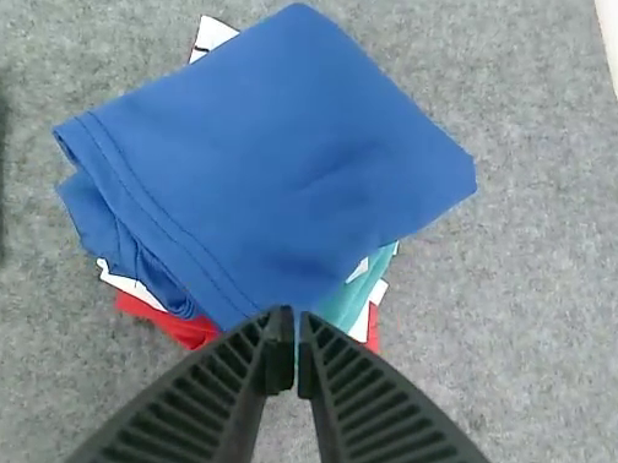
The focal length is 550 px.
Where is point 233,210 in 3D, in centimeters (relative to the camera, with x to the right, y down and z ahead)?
(-3.5, -1.0, 25.8)

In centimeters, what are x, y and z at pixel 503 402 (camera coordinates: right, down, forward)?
(13.4, 11.8, 37.6)

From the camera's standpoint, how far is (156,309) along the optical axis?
0.954 ft

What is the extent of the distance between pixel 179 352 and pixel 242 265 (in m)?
0.098

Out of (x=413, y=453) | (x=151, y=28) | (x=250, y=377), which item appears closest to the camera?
(x=413, y=453)

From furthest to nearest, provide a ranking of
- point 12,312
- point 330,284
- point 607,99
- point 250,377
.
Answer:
point 607,99 > point 12,312 > point 330,284 > point 250,377

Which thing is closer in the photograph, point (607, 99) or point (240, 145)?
point (240, 145)

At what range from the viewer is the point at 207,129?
0.273 m

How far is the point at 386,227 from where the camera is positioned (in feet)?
0.868

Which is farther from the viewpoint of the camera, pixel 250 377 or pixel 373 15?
pixel 373 15

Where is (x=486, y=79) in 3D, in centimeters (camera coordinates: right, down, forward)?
(13.5, -11.6, 41.6)

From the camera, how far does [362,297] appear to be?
0.949 feet

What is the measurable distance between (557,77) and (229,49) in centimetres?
28.5

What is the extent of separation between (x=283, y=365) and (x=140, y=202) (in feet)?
0.500

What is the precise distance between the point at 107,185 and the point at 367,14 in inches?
9.21

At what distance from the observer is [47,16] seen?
12.68 inches

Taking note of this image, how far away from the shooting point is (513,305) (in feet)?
1.284

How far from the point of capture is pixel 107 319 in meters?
0.306

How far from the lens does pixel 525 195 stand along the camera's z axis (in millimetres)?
411

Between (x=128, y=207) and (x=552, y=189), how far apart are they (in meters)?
0.317

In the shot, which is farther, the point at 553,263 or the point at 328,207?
the point at 553,263

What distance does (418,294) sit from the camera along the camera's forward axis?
1.211 ft

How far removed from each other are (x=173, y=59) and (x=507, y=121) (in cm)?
24.5
